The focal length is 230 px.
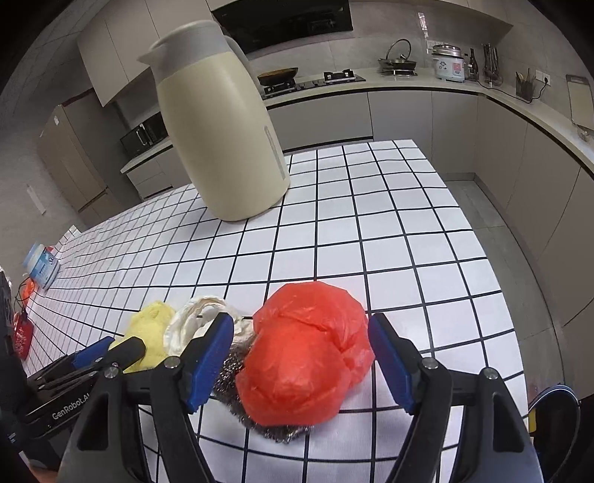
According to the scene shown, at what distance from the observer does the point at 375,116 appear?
1241 millimetres

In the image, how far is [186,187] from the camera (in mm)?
441

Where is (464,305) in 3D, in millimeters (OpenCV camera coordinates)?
(136, 49, 144)

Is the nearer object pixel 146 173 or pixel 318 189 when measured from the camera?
pixel 318 189

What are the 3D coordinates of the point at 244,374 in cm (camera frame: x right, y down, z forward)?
(-2.7, 6.6, 9.9)

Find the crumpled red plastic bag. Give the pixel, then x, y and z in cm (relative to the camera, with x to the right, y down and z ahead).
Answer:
[309,353], at (0.6, 5.4, 10.2)

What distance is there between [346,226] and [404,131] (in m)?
1.43

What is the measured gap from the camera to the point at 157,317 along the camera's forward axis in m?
0.19

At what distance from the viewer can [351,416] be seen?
0.382ft

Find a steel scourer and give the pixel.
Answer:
[230,372]

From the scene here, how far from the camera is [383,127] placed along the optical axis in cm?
128.7

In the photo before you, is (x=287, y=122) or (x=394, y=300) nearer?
(x=394, y=300)

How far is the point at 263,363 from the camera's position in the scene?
0.10 metres

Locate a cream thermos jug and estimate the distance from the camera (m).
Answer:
(219,129), 0.211 m

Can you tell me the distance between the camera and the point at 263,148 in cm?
24.8

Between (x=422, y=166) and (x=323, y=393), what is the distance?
0.31 m

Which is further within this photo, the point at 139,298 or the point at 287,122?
the point at 287,122

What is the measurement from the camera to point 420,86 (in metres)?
1.03

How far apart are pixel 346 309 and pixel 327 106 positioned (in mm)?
1411

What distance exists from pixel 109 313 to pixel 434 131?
178.8 centimetres
